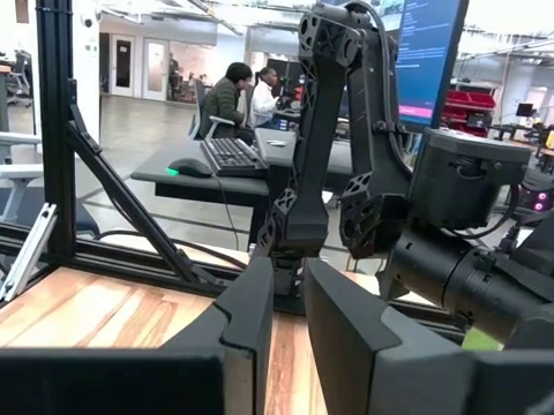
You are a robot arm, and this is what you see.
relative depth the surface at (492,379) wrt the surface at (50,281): -0.506m
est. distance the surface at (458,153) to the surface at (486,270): 0.083m
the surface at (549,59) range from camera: 4.742m
